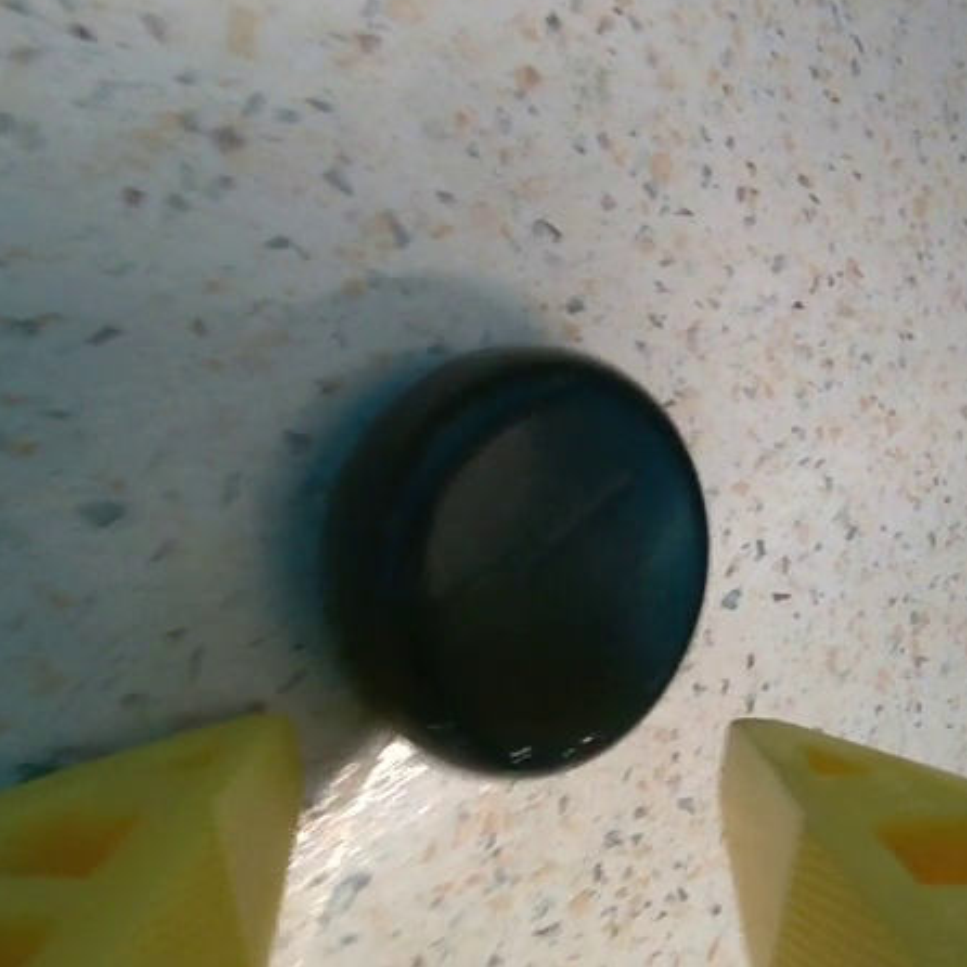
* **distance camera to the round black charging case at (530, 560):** 0.09 m.
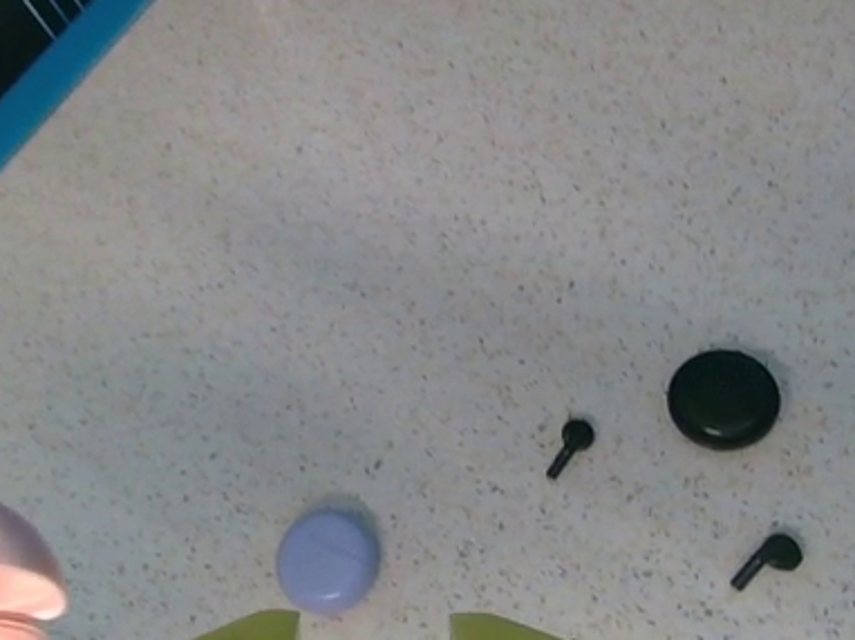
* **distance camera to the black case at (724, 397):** 0.40 m.
